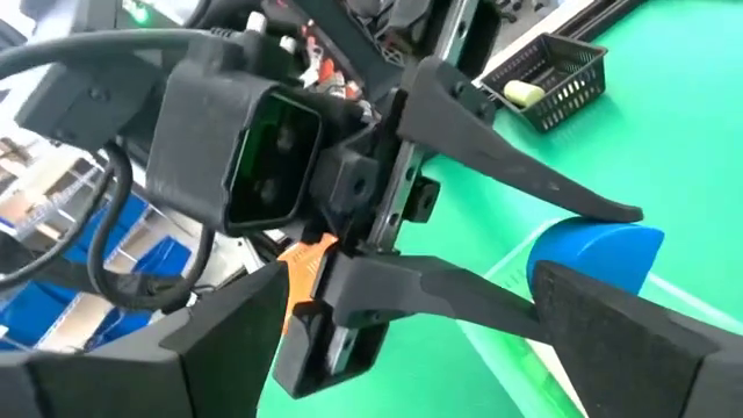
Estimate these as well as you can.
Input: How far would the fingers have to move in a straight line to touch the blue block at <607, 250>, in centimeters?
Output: About 5.4 cm straight-line.
